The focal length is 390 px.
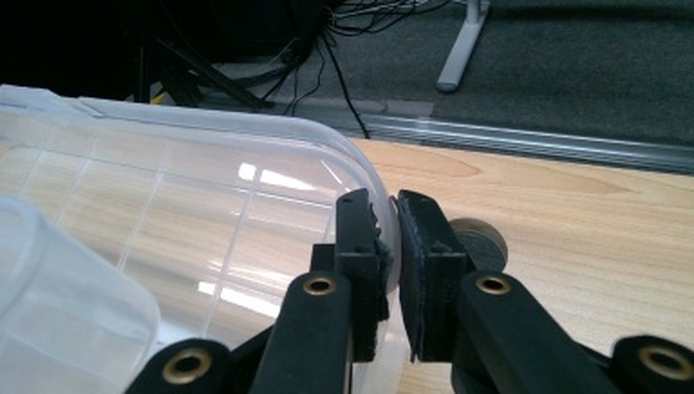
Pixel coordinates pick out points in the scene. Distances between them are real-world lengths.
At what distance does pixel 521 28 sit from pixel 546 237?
1.415m

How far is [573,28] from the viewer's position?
4.399 ft

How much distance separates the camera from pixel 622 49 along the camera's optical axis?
48.37 inches

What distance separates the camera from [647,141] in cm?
101.9

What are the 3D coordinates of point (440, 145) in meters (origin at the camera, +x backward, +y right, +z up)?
(-1.177, 0.280, 0.155)

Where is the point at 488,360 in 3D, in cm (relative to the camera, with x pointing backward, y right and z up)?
(-5.8, 2.1, -2.5)

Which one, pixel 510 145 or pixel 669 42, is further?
pixel 669 42

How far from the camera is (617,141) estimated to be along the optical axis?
3.339ft

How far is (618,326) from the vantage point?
207 mm

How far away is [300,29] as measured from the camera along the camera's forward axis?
1.481 m

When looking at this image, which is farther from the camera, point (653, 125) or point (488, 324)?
point (653, 125)

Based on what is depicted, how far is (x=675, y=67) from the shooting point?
1.140 metres

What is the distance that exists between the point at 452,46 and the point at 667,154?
76.6 centimetres

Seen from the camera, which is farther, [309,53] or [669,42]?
[309,53]

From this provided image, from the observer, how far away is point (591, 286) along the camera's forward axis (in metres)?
0.223

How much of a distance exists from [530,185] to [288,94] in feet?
4.356

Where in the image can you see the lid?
[194,223]

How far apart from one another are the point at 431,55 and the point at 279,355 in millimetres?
1514
